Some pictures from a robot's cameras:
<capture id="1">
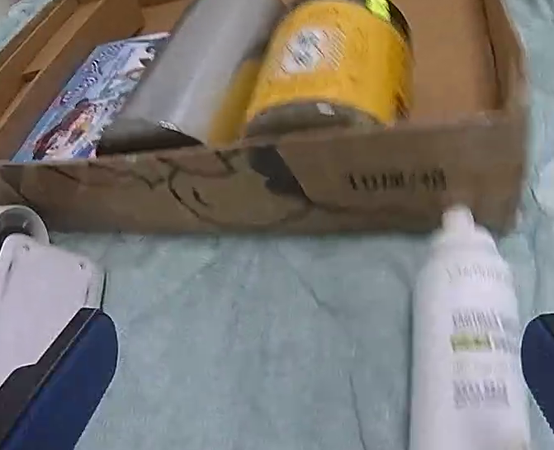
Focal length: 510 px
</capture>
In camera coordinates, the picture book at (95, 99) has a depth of 381 millimeters.
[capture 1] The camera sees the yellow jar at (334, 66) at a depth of 228 millimeters.
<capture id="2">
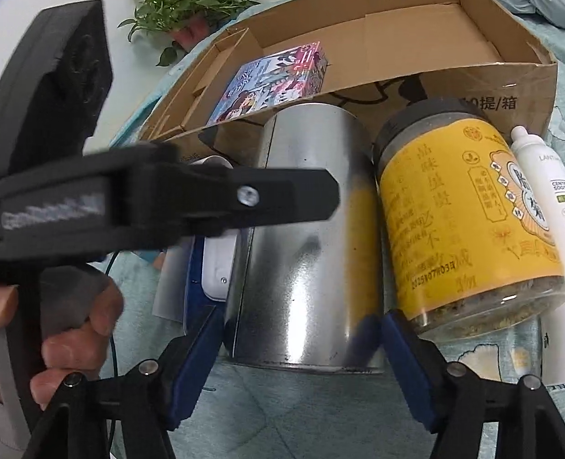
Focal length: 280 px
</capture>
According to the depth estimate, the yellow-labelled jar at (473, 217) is 83 millimeters from the camera.
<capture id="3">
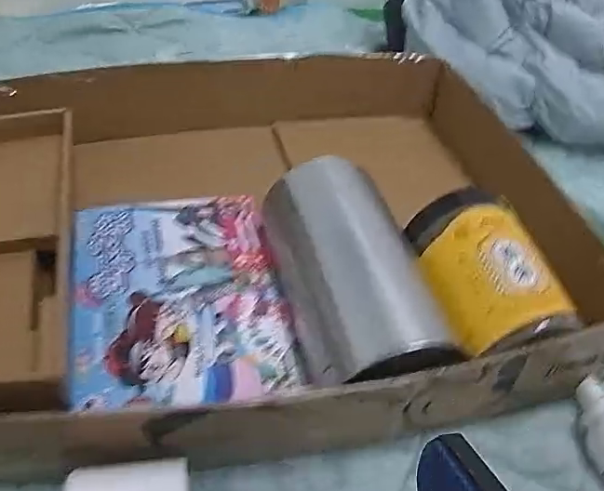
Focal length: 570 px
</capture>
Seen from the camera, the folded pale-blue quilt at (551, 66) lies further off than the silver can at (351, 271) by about 293 millimeters.
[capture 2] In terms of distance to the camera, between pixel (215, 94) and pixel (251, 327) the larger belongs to pixel (215, 94).
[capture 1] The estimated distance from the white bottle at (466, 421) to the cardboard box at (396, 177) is 117 millimeters.
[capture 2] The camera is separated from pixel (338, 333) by 99 millimeters.
